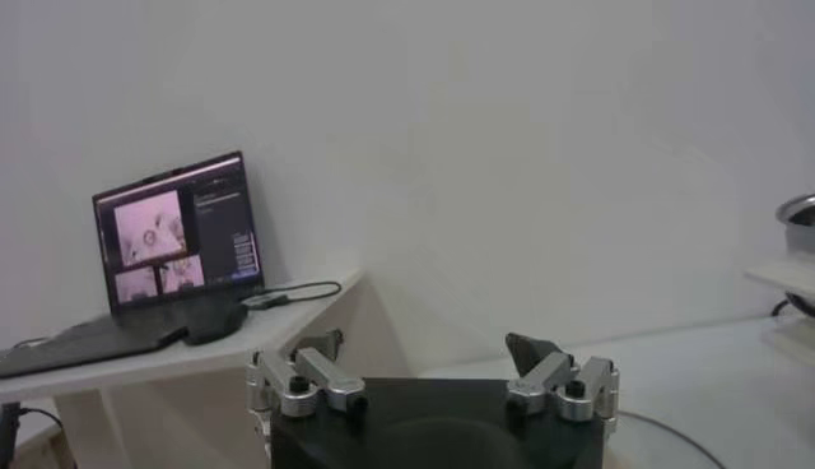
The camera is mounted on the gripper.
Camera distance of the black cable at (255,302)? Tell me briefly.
0.620 m.
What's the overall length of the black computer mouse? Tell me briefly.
Maybe 0.078 m.
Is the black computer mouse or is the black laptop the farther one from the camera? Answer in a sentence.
It's the black laptop.
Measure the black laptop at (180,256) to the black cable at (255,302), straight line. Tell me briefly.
roughly 0.284 m
